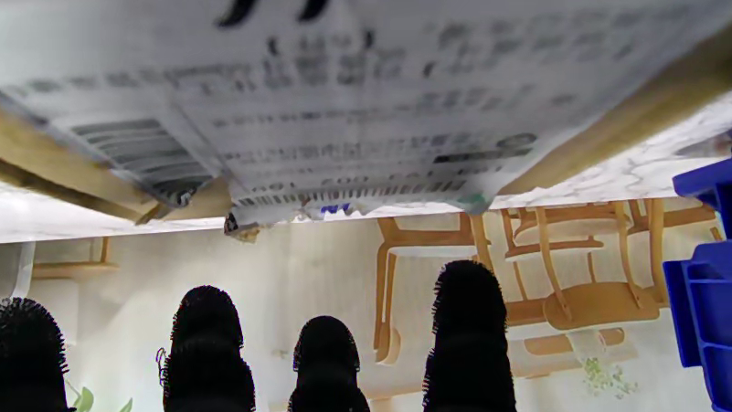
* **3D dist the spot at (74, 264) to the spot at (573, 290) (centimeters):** 64
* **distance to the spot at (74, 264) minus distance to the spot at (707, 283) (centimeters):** 26
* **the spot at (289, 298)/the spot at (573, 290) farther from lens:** spot at (573, 290)
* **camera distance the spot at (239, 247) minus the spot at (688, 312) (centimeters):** 31
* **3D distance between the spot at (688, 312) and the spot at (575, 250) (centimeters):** 50
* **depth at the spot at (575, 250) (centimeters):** 75
